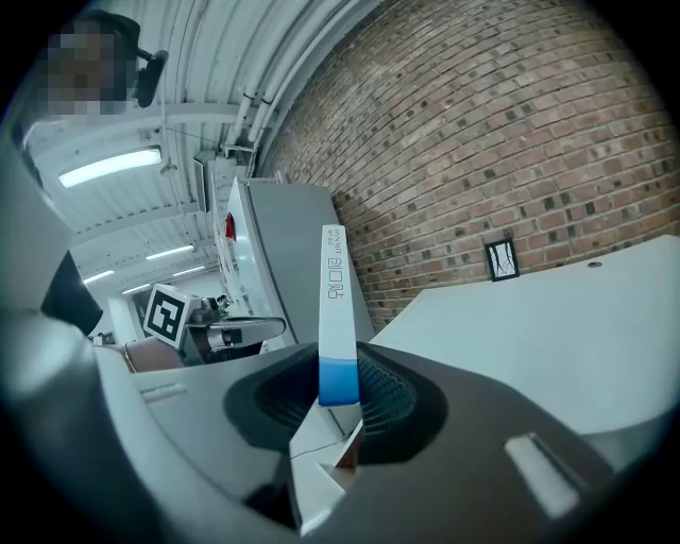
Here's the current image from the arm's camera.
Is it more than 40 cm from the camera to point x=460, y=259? yep
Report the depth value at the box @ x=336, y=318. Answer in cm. 10.4
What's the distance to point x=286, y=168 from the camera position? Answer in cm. 135.4
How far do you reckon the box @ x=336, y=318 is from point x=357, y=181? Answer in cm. 93.6
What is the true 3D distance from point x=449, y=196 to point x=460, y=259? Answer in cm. 27.3
